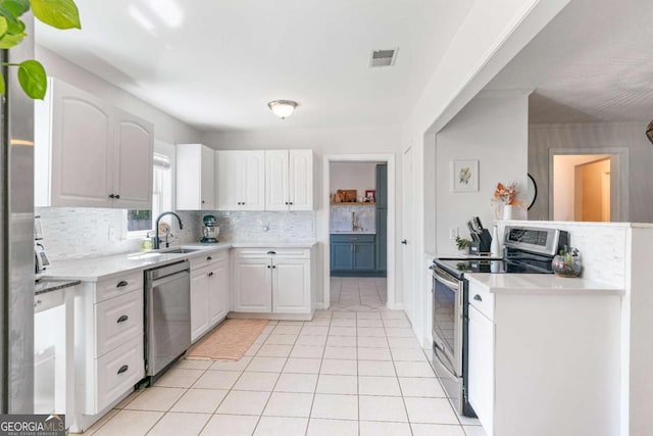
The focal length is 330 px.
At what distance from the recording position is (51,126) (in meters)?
1.94

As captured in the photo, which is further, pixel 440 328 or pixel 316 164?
pixel 316 164

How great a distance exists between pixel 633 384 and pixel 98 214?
3.64m

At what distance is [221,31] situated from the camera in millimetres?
2115

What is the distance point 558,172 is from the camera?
5395mm

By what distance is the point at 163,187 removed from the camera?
153 inches

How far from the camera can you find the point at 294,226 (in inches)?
178

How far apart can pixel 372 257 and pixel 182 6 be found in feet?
18.4

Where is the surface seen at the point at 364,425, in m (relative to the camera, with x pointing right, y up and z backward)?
(0.23, -1.24, -2.00)

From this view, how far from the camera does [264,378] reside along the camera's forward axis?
2.59 metres

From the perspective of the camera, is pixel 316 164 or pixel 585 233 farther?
pixel 316 164

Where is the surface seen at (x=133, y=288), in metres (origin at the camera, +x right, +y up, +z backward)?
(-1.33, -0.48, -2.29)

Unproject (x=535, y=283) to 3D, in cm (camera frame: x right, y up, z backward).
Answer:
(110, -34, -175)

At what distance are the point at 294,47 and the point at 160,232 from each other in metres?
2.37

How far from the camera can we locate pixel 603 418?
1.60 m

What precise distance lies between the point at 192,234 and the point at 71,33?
8.65 feet

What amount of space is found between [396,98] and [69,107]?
2670 mm

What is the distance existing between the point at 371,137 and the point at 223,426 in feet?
11.8

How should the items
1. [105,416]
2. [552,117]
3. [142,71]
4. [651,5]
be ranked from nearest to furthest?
[651,5]
[105,416]
[142,71]
[552,117]

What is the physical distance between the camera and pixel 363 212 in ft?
23.7

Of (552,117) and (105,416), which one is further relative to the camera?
(552,117)

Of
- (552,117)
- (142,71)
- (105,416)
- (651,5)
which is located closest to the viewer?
(651,5)

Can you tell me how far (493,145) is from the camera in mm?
3033
